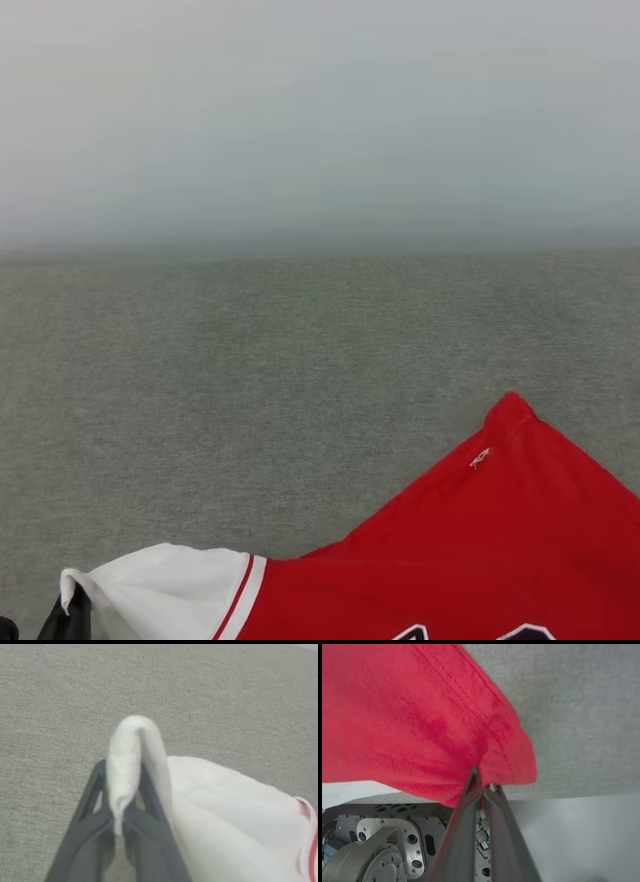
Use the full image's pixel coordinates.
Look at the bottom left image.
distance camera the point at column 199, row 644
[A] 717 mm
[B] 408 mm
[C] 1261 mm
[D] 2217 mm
[B]
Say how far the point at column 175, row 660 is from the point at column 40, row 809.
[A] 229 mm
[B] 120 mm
[A]
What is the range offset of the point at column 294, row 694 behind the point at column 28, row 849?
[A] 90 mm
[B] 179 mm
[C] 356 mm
[B]
